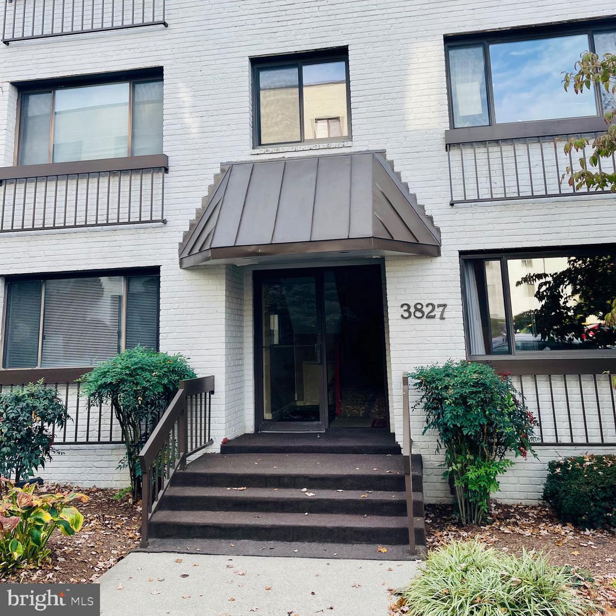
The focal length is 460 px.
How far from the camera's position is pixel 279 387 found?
22.8 ft

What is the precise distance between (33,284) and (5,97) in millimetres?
3048

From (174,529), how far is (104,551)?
0.66 metres

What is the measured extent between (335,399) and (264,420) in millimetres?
1104

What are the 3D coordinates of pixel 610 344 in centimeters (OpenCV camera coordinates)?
(382, 46, 579)

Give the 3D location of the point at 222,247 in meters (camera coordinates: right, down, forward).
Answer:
(-1.03, -0.73, 5.53)

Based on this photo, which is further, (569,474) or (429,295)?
(429,295)

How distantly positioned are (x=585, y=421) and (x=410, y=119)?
4483 mm

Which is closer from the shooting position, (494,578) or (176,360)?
(494,578)

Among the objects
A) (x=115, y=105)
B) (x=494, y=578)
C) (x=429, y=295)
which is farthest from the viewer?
(x=115, y=105)

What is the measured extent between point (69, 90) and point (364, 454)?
23.6 feet

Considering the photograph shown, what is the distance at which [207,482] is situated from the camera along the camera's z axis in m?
5.18

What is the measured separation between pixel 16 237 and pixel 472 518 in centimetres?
729

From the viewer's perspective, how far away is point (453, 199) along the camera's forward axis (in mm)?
6133

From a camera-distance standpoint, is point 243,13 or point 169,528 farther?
point 243,13

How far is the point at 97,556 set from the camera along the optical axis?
4316mm

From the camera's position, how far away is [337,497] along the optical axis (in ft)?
15.5

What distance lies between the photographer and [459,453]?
5.06 meters

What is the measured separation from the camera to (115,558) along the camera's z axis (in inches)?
170

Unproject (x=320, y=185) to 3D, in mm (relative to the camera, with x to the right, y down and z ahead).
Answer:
(156, -1592, 5953)

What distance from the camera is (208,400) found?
611cm

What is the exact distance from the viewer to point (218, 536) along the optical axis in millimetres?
4555

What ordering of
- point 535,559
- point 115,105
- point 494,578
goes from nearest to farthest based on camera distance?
point 494,578 < point 535,559 < point 115,105
